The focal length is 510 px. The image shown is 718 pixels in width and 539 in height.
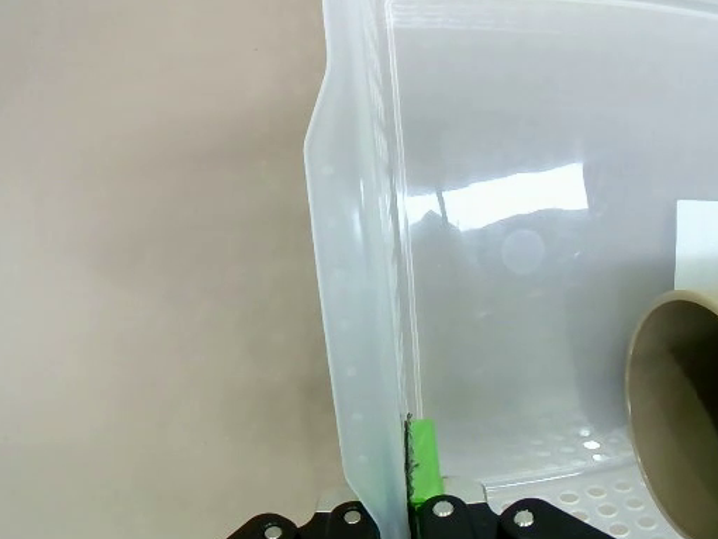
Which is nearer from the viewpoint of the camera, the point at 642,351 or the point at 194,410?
the point at 642,351

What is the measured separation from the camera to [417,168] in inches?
6.59

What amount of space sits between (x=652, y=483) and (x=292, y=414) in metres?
0.142

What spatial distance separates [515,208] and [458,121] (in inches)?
1.41

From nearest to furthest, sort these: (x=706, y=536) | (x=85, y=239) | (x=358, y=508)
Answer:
(x=358, y=508)
(x=706, y=536)
(x=85, y=239)

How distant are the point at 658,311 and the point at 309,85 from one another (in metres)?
0.144

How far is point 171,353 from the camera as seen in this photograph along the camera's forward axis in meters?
0.189

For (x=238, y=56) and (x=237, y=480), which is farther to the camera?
(x=237, y=480)

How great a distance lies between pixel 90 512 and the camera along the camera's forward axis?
0.212 meters

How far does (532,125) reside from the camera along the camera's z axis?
163mm

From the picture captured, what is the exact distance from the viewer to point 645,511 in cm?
16.8

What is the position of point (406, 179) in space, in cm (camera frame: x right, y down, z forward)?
(1.6, -3.0, 16.8)

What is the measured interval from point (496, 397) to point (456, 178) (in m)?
0.083

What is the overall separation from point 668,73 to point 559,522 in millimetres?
159

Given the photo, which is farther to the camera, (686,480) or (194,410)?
(194,410)

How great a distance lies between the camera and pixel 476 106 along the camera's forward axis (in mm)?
162

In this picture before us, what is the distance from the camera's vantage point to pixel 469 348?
0.180 m

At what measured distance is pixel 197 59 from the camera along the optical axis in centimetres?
16.5

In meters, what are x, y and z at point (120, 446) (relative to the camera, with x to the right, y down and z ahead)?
(-0.107, 0.077, 0.201)

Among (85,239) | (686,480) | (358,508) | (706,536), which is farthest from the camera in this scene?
(85,239)

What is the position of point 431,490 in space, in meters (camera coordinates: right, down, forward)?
(0.017, 0.052, 0.112)

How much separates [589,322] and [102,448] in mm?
214

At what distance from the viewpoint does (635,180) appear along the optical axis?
6.49 inches
